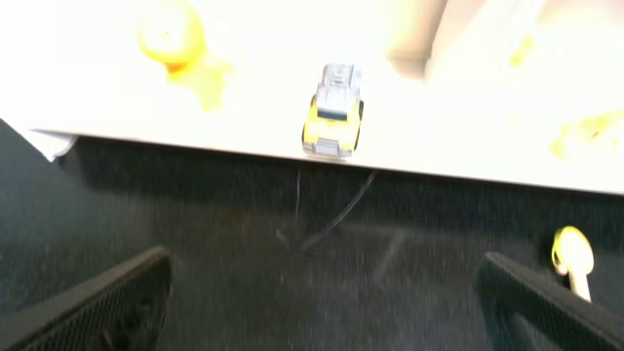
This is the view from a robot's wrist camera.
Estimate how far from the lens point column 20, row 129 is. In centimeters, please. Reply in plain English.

The z-distance from the camera to point column 20, row 129 is 41.9 centimetres.

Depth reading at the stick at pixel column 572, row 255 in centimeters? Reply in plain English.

The depth of the stick at pixel column 572, row 255 is 36.5 centimetres.

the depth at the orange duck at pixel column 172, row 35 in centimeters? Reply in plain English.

The depth of the orange duck at pixel column 172, row 35 is 29.6 centimetres.

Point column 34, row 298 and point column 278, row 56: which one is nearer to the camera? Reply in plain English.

Between point column 34, row 298 and point column 278, row 56, the one closer to the camera is point column 34, row 298.

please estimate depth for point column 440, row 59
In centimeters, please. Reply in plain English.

The distance between the lens and point column 440, row 59 is 38.1 centimetres.

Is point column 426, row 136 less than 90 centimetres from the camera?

Yes.

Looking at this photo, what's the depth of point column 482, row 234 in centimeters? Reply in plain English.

The distance between the camera and point column 482, row 234 comes out to 40.8 centimetres.

